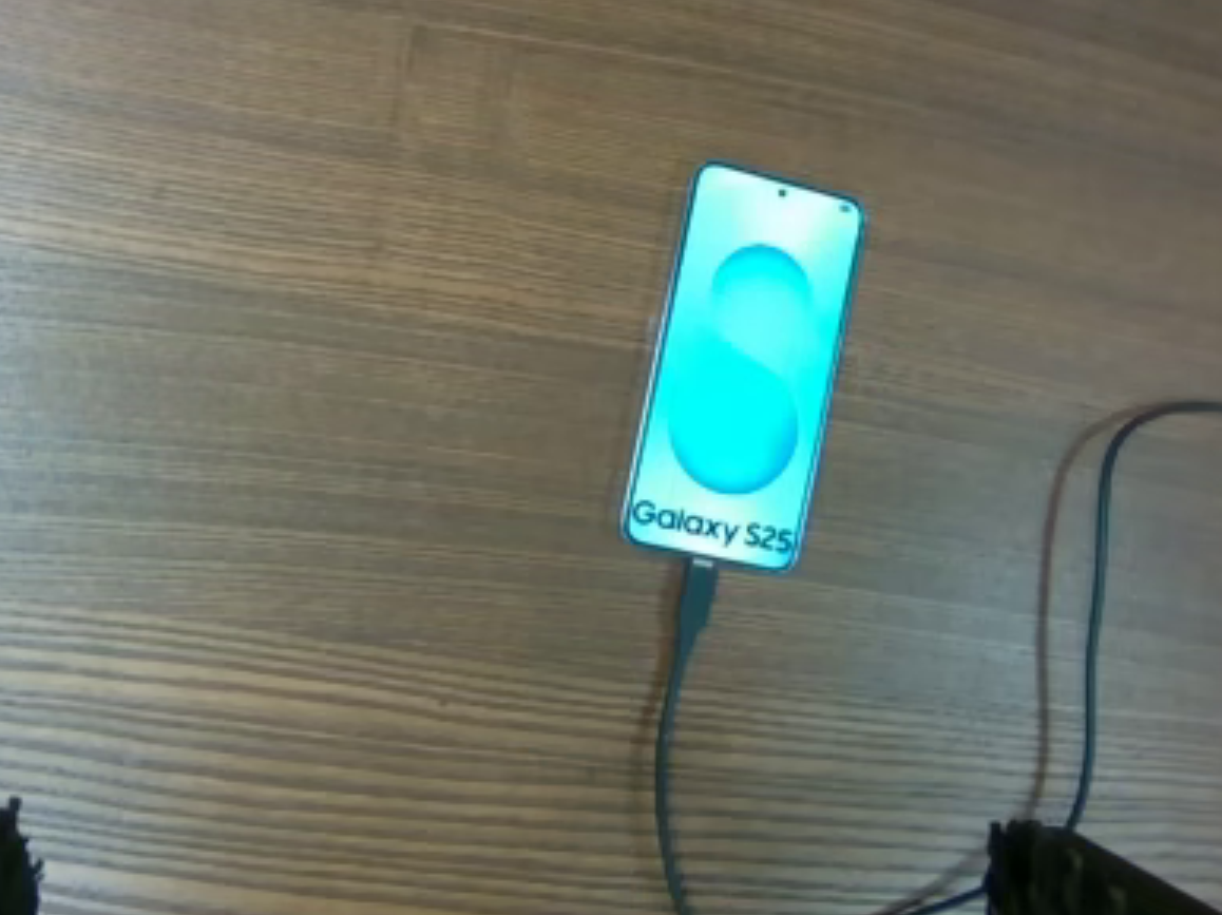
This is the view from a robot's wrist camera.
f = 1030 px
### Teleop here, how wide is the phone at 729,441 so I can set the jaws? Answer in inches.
around 2.7 in

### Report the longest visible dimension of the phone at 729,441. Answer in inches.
around 5.6 in

